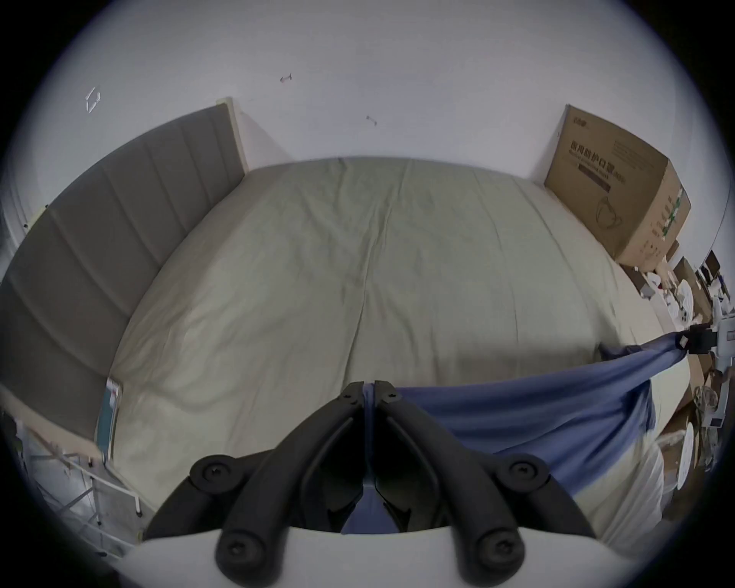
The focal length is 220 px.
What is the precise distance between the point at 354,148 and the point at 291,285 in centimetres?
76.1

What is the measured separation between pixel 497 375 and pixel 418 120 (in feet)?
3.069

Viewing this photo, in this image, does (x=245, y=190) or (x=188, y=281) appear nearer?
(x=188, y=281)

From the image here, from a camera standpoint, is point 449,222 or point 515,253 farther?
point 449,222

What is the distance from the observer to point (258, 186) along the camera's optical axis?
65.8cm

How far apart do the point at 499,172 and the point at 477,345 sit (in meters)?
0.938

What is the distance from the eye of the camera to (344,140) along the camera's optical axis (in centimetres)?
77.2

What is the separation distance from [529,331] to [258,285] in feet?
1.556

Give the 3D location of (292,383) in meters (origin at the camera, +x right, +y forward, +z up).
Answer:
(-0.097, 0.254, -0.113)

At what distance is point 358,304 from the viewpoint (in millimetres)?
331

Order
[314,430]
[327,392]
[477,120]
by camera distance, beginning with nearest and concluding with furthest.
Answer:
[314,430], [327,392], [477,120]

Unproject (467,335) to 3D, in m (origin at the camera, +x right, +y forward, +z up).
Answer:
(0.146, 0.296, -0.059)

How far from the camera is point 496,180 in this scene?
70.9 cm

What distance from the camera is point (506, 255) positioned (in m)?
0.412

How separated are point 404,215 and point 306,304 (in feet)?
1.041

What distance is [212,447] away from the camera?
18.7cm

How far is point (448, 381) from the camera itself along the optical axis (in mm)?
255

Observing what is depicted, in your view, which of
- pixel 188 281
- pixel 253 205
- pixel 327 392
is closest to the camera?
pixel 327 392

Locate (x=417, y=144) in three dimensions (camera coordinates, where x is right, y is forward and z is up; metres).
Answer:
(0.214, 0.776, 0.644)

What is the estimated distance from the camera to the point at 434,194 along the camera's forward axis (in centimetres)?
57.1

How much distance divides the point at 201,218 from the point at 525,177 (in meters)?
1.418

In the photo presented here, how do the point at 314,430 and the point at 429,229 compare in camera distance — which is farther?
the point at 429,229

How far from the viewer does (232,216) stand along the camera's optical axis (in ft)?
1.739
